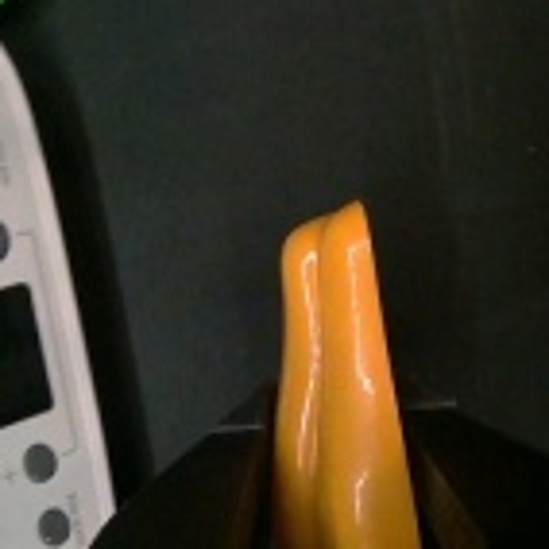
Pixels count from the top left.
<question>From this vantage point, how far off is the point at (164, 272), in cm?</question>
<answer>Maybe 20.5 cm.</answer>
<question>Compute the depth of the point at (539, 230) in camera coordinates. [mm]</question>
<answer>Roughly 202 mm.</answer>
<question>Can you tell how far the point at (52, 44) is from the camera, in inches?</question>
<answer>That's 7.8 in.</answer>
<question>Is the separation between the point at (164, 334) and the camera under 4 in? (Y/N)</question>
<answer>N</answer>
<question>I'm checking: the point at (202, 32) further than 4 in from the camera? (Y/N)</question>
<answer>Y</answer>
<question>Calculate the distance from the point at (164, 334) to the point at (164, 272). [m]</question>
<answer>Roughly 0.016 m.</answer>
